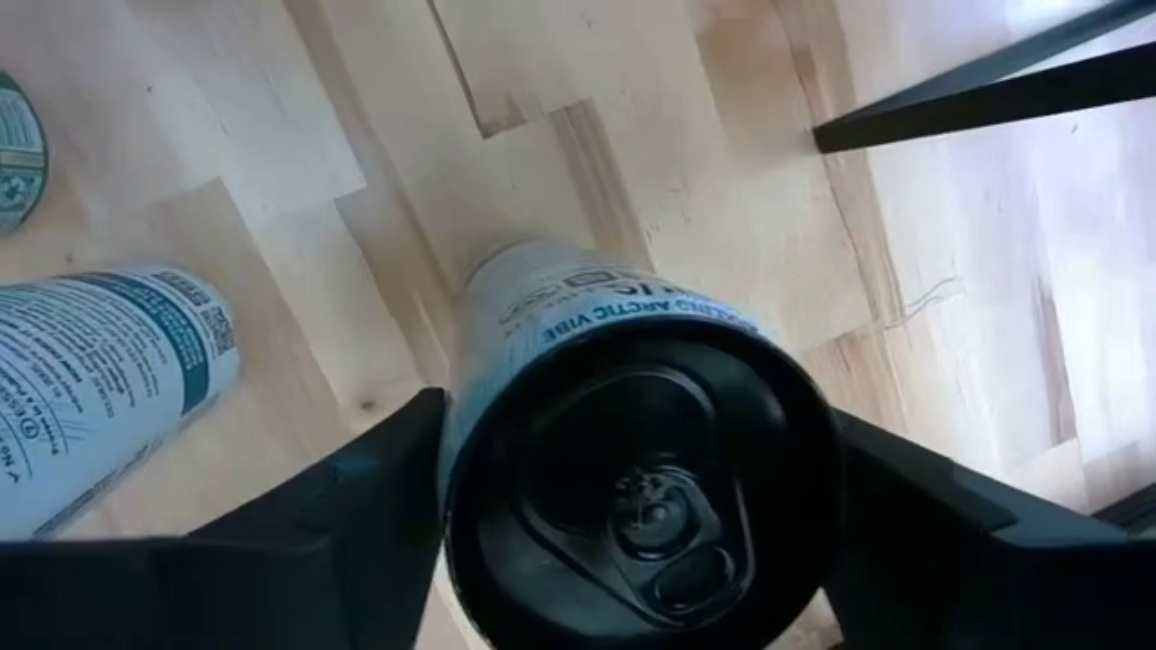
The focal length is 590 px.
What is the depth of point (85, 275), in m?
0.161
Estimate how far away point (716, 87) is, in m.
0.222
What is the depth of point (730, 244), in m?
0.236
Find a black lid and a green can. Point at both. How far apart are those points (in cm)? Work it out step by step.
Black lid: at (647, 486), depth ≈ 7.7 cm
Green can: at (29, 159), depth ≈ 17.4 cm
Gap across the image ≈ 18.7 cm
Depth gap = 17.4 - 7.7 = 9.7 cm
Distance = √(gap across the image² + depth gap²) = √(18.7² + 9.7²) = 21.1 cm
